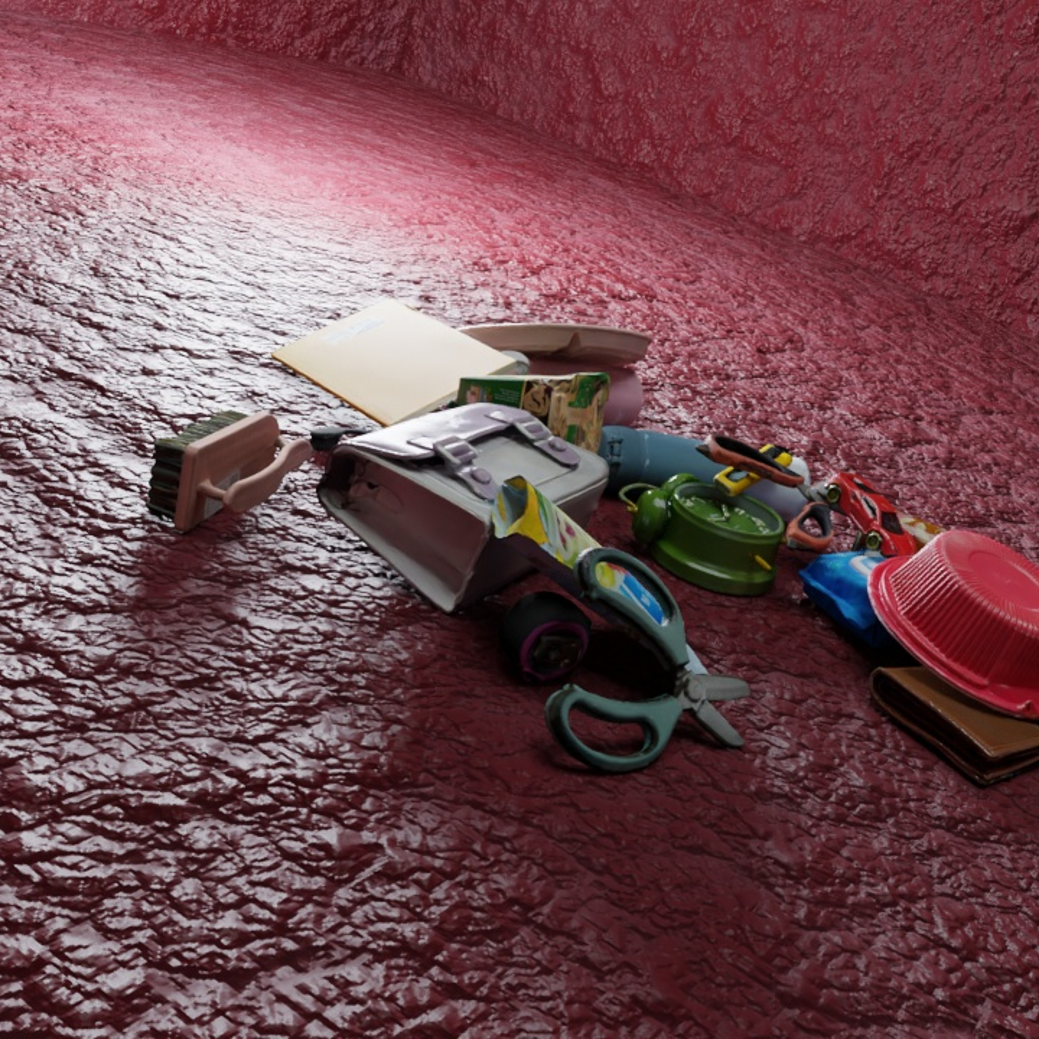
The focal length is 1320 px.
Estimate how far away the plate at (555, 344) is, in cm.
138.5
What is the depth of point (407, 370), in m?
1.249
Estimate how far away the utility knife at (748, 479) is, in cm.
122.1
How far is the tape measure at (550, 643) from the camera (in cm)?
88.0
